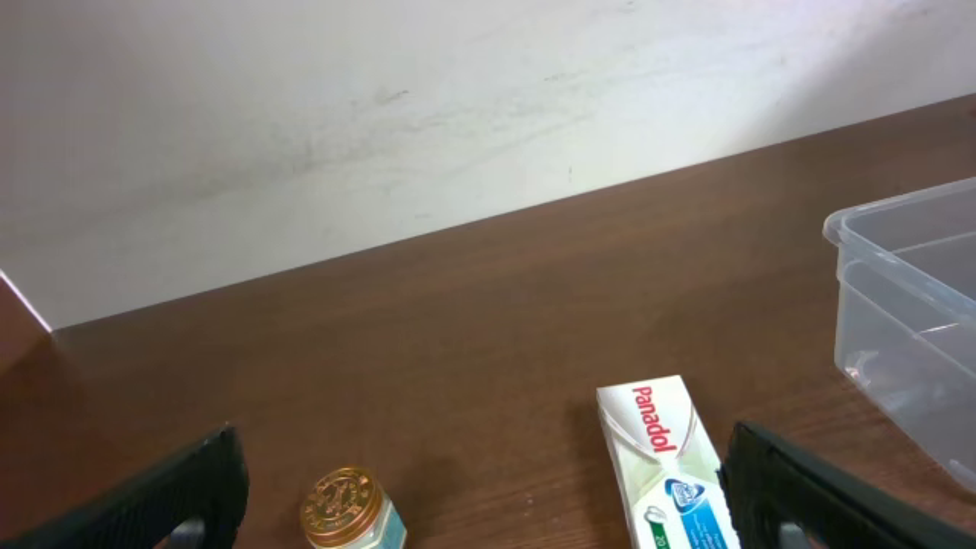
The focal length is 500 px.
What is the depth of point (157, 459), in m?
0.381
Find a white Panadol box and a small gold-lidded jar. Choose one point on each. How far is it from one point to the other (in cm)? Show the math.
White Panadol box: pixel (662, 452), depth: about 25.0 cm
Small gold-lidded jar: pixel (351, 519), depth: about 23.0 cm
Difference in the image plane: about 15.4 cm
Depth difference = 25.0 - 23.0 = 2.0 cm
Straight-line distance = sqrt(difference in the image plane^2 + depth difference^2) = sqrt(15.4^2 + 2.0^2) = 15.5 cm
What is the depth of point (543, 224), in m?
0.583
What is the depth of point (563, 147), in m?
0.605
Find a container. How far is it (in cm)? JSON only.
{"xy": [903, 237], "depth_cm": 27.7}
